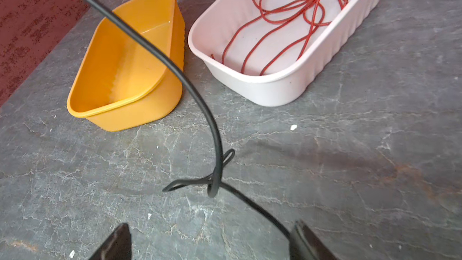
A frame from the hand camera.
Which way should the camera pan to bring the yellow tray seen at x=116, y=68 to the centre of the view, left or right? Answer: Left.
If the picture stays fixed, which way must the frame move to put the yellow tray seen at x=116, y=68 in the centre, left or right? Answer: Left.
